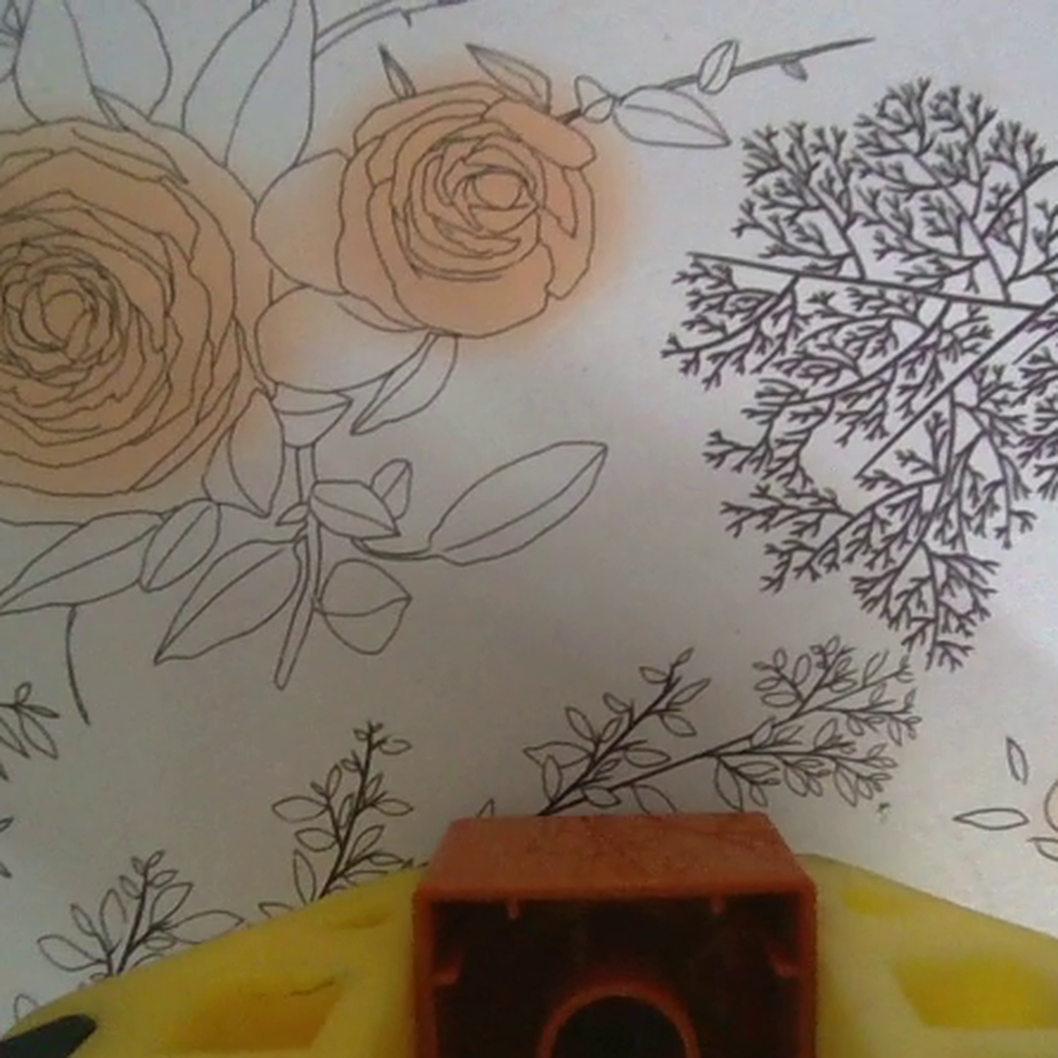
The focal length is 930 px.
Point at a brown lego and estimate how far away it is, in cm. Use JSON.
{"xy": [620, 966], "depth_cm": 7.8}
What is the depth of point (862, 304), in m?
0.096
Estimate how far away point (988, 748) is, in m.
0.098
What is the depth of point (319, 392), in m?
0.094
